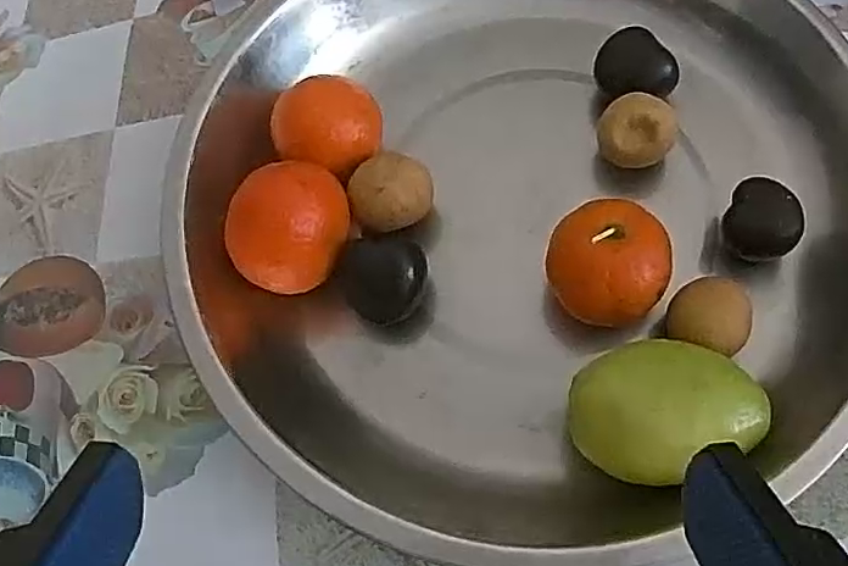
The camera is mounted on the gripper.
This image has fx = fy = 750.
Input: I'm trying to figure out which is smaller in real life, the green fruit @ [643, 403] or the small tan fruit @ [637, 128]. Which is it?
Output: the small tan fruit
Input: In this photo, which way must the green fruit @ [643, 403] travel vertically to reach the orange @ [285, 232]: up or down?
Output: up
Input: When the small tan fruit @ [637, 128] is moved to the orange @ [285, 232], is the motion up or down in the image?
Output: down
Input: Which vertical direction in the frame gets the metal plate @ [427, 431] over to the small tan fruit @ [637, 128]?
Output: up
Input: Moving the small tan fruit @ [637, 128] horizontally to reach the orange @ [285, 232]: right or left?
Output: left
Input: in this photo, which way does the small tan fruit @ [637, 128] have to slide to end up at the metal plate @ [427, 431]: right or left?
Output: left
